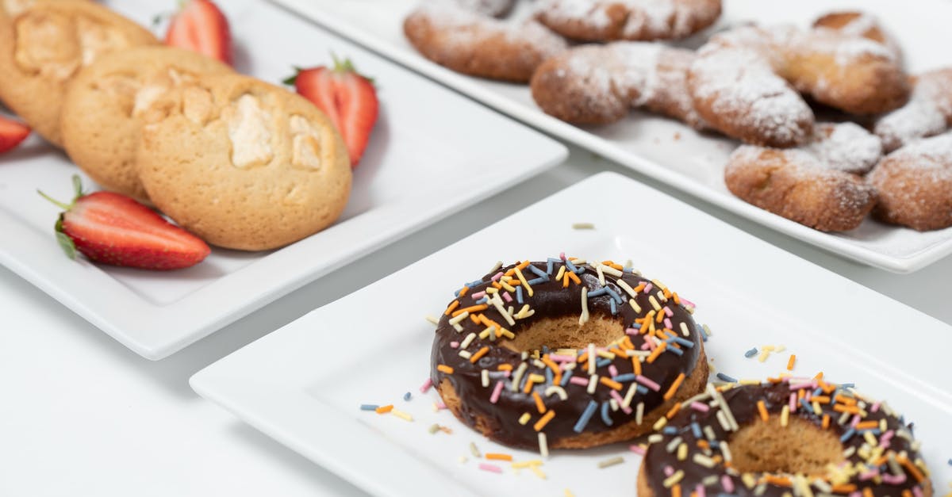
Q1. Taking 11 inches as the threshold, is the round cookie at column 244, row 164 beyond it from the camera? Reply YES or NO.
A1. YES

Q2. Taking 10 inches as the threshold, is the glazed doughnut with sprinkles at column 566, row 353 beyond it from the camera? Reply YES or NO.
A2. YES

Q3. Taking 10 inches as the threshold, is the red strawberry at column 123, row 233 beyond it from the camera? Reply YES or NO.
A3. YES

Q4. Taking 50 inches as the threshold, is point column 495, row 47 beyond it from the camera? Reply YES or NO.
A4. NO

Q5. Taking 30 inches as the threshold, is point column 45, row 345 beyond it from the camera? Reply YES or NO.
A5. NO

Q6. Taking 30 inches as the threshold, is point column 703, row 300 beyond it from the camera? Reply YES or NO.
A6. NO

